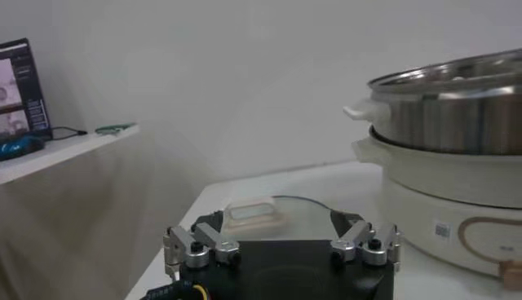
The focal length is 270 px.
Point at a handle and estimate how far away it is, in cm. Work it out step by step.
Pixel: (370, 111)
Edges: (343, 110), (390, 110)
Apparent span = 390 - 343 = 47 px
True span ≈ 6.0 cm
Distance from the camera = focal length * true span / apparent span = 270 * 6.0 / 47 = 34.5 cm
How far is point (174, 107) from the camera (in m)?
0.726
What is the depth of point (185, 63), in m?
0.691
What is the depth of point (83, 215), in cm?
85.2
